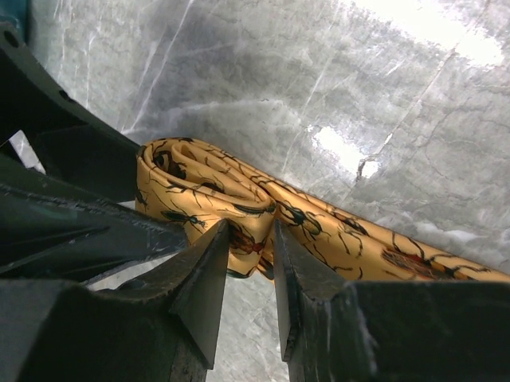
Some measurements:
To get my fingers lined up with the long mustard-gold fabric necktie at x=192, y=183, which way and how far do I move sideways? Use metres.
left 0.027
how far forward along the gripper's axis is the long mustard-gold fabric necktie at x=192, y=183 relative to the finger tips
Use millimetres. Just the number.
15
